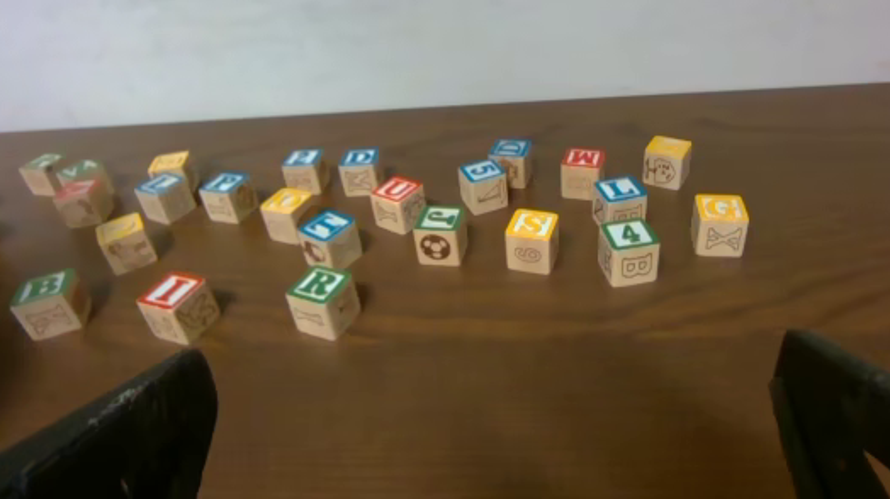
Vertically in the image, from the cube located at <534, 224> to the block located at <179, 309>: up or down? Down
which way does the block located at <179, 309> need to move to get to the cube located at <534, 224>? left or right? Right
